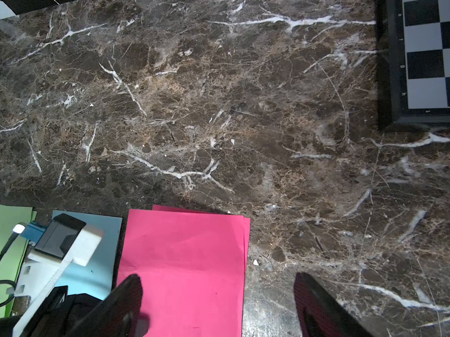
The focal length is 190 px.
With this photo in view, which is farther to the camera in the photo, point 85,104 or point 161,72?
point 85,104

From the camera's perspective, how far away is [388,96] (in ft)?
0.779

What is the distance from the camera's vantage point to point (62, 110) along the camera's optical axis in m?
0.368

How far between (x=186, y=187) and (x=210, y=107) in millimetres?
123

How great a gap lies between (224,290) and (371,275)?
0.544 ft

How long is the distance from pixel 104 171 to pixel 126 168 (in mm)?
44

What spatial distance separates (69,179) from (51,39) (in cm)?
33.2

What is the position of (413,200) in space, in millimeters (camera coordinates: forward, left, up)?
(225, -213, -34)

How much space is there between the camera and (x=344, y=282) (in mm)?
221

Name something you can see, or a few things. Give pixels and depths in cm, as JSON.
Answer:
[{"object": "pink papers", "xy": [181, 257], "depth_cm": 21.9}]

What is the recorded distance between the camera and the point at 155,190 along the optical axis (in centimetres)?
29.1

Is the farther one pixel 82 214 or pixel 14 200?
pixel 14 200

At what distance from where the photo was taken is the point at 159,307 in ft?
0.690

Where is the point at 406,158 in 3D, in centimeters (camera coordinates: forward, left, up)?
(23.5, -21.3, 1.0)

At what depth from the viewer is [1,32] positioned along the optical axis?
46.9 centimetres

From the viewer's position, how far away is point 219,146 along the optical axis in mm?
285

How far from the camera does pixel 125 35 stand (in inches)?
14.67

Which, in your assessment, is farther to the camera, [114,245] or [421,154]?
[114,245]
